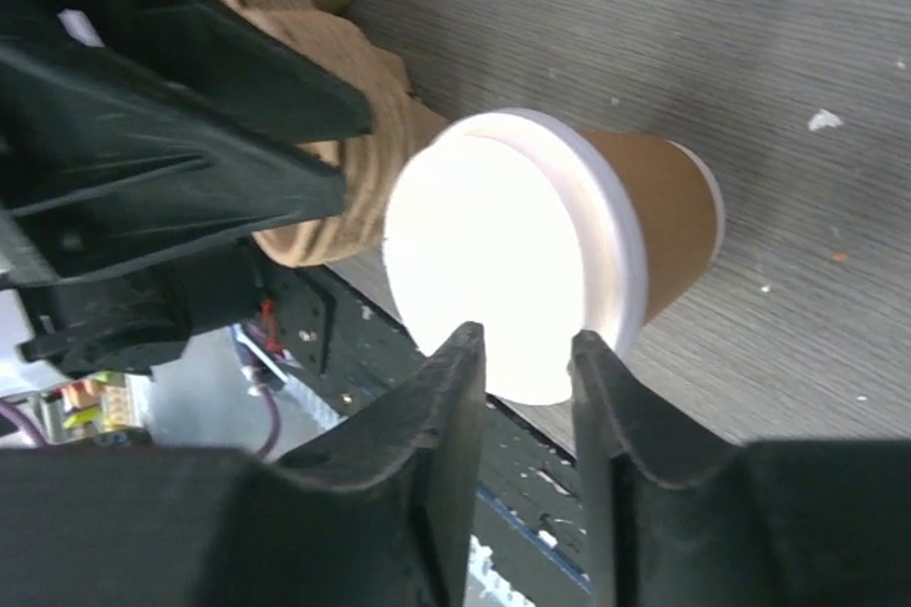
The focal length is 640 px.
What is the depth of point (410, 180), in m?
0.189
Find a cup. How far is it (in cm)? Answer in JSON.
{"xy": [557, 223], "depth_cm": 16.1}
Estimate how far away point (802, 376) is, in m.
0.234
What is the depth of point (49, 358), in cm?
36.7
